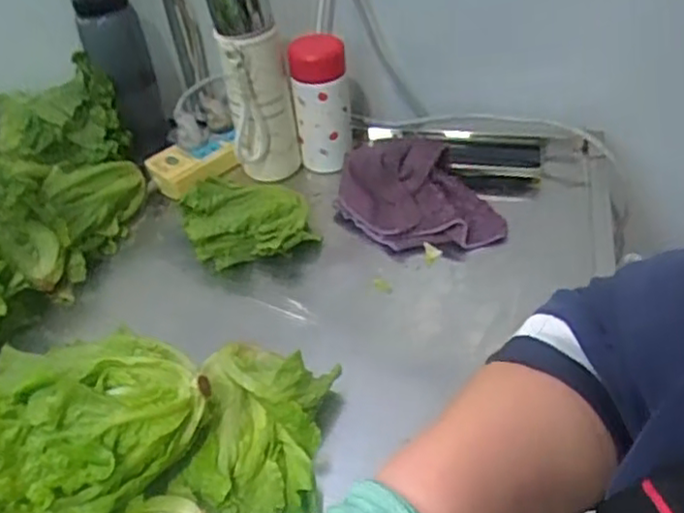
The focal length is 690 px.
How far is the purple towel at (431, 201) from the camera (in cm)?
76.0
